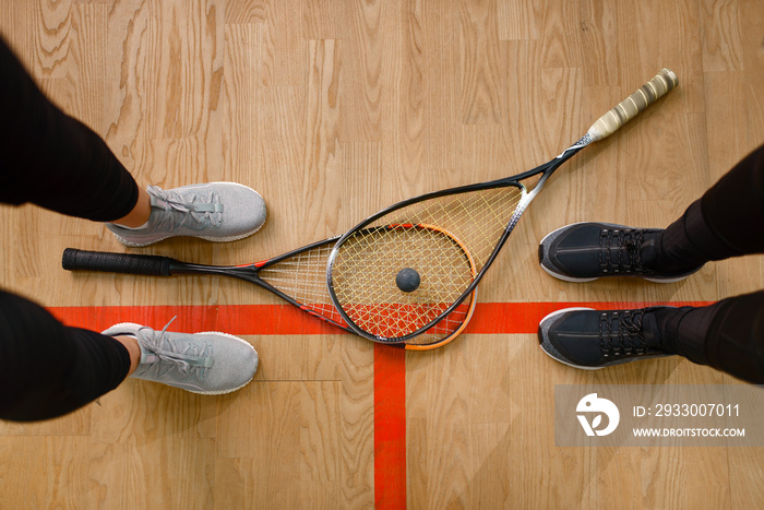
Input: Depth to the black racket grip at (116, 262), please. (Unit: cm) Return JSON.
Output: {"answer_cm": 88.5}
Input: What's the camera's distance to pixel (551, 341)? (Unit: cm) Return JSON.
Output: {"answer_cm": 89.4}
Input: Depth to the black athletic shoe at (603, 253), please. (Unit: cm) Return JSON.
Output: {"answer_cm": 87.7}
Input: What's the camera depth reading for the gray sneaker at (198, 214)? (Unit: cm) Return JSON.
Output: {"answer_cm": 88.7}
Input: depth from camera for pixel (281, 316)
(Unit: cm) Return JSON.
Output: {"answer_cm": 93.3}
